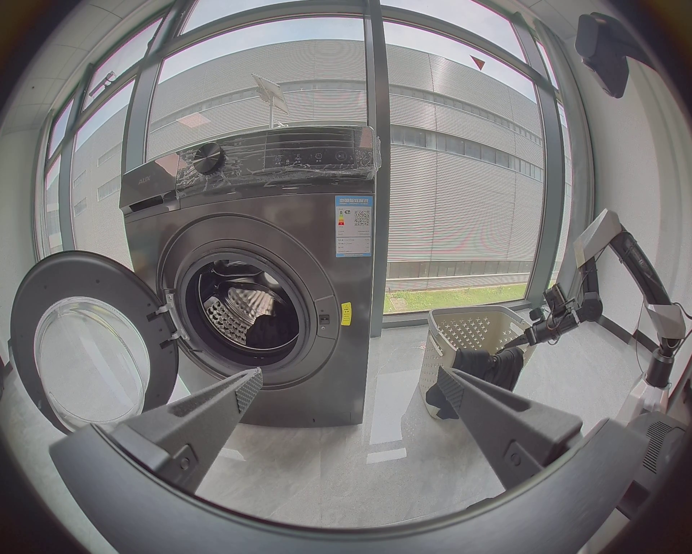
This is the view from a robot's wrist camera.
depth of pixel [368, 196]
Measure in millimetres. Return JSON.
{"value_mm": 313}

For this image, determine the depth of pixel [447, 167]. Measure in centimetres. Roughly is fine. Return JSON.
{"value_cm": 87}

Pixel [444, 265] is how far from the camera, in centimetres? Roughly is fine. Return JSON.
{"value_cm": 109}

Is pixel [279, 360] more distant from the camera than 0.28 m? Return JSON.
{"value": true}

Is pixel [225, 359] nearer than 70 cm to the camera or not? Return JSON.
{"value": true}

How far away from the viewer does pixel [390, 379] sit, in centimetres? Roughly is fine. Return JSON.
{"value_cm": 76}

